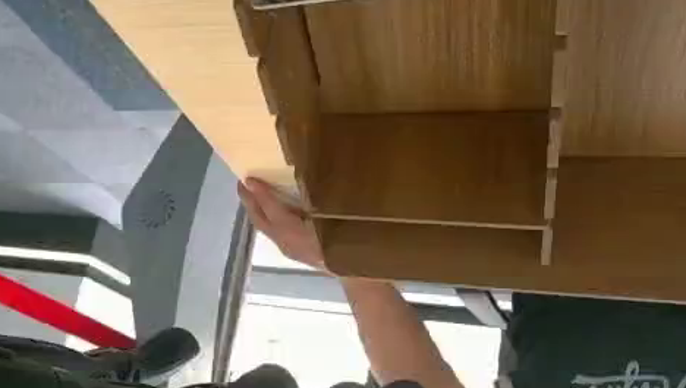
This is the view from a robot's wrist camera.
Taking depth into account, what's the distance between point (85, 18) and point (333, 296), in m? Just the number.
2.409

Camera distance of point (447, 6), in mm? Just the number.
251

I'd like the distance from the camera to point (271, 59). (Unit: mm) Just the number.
240

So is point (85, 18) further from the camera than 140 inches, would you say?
No

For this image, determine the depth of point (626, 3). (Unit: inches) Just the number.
9.4

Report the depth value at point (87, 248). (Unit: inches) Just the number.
129.5

